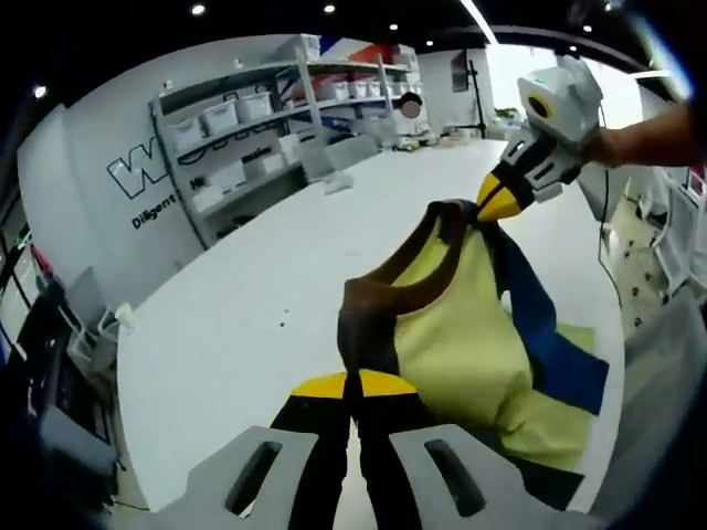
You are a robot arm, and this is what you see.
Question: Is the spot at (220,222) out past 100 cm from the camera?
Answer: yes

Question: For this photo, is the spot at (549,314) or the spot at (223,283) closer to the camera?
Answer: the spot at (549,314)

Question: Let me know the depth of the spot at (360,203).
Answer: 76.9 cm

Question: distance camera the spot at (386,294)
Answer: 14.3 cm

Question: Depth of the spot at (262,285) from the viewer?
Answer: 50.9 cm

